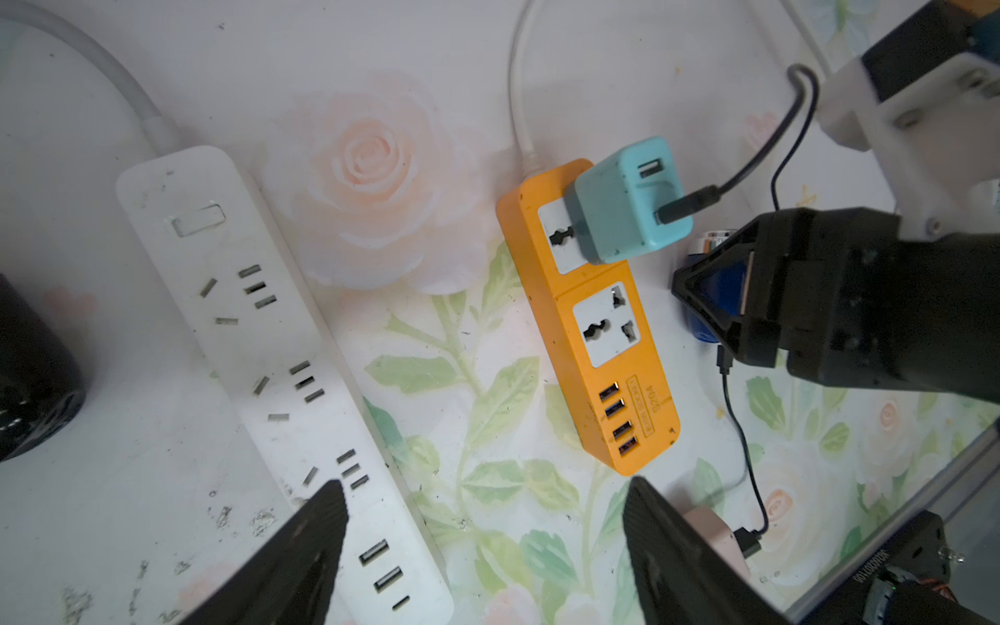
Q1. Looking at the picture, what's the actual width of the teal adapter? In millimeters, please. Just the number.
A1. 51

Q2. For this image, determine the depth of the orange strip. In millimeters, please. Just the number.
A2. 186

